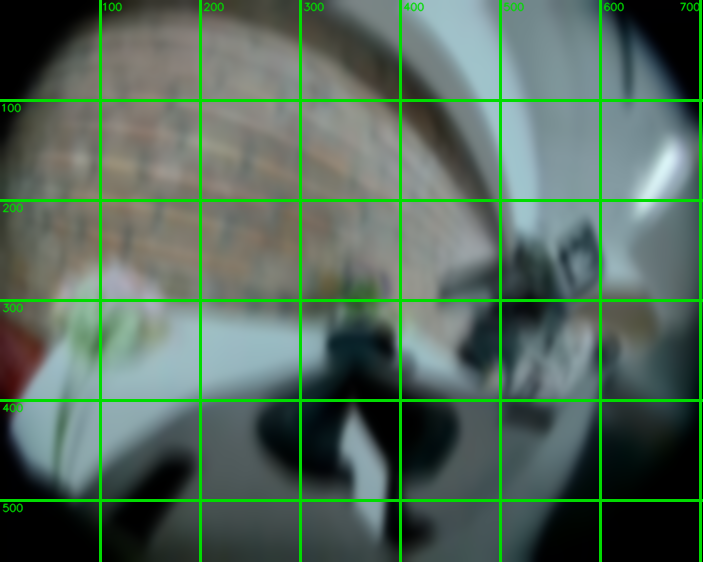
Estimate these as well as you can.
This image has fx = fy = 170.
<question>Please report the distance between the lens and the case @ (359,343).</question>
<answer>31.4 cm</answer>
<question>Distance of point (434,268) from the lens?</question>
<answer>58.7 cm</answer>
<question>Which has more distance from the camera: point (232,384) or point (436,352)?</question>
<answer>point (436,352)</answer>
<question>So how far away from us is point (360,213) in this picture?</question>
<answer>34.7 cm</answer>
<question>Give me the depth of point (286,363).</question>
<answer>22.9 cm</answer>
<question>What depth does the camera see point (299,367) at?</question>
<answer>23.4 cm</answer>
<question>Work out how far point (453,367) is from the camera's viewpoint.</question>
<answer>38.9 cm</answer>
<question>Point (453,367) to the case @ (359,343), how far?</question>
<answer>30.1 cm</answer>
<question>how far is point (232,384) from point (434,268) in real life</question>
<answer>65.1 cm</answer>
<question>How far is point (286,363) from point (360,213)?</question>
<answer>32.2 cm</answer>
